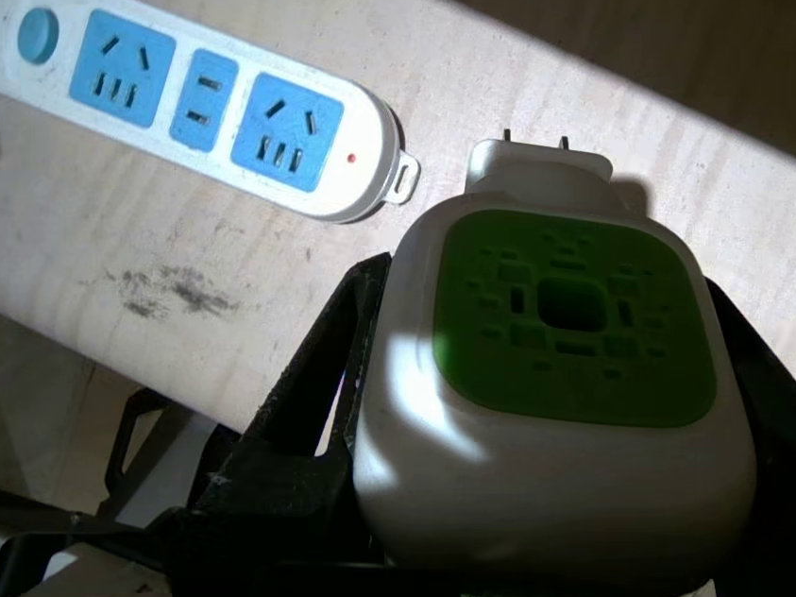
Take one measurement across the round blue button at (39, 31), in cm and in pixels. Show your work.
Physical span ≈ 2.1 cm
Edges: (31, 64), (45, 8)
Span in the image = sqrt((45 - 31)^2 + (64 - 8)^2) = 58 px
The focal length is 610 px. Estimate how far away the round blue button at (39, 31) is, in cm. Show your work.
Depth = focal length * physical span / span in the image = 610 * 2.1 / 58 = 22.1 cm
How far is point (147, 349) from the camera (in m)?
0.262
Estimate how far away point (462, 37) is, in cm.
23.6
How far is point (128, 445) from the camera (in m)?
0.858
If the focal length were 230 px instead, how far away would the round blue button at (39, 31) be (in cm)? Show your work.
Depth = focal length * physical span / span in the image = 230 * 2.1 / 58 = 8.3 cm
